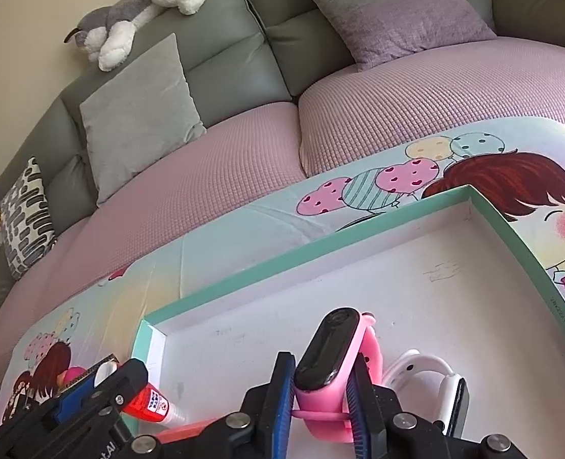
Query: Between pixel x=437, y=321 and pixel x=114, y=271, which is nearer the lens?
Result: pixel x=437, y=321
Query: For this image, is the camera closer to pixel x=221, y=157 or not, when compared with pixel x=284, y=201? (yes/no)
Result: no
Query: distance camera pixel x=331, y=286
Result: ~21.9 cm
Query: Measure the straight-line distance from pixel x=284, y=201 to pixel x=221, y=157.
Result: ~27.7 cm
Query: Not the pixel distance, the real one: how far is pixel x=437, y=321 from pixel x=106, y=180?
Result: ~91.3 cm
Query: Need depth of pixel x=106, y=180 from the camera.
Result: ~80.7 cm
Query: Compute the depth of pixel x=331, y=27 in camera coordinates.
Result: ~72.6 cm
